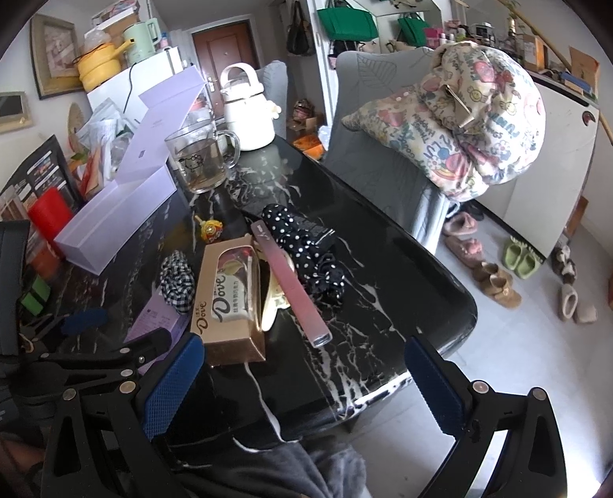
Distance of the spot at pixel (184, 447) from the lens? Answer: 11.3 centimetres.
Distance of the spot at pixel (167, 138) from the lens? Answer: 32.8 centimetres.
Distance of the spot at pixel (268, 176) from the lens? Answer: 37.6 centimetres.
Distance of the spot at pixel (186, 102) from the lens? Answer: 41.6 centimetres.
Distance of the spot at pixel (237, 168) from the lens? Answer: 43.2 centimetres.
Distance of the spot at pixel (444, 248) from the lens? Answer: 117.1 centimetres.
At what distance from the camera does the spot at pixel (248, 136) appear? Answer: It's roughly 46.0 centimetres from the lens.
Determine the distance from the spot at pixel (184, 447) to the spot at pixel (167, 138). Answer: I'd say 41.6 centimetres.
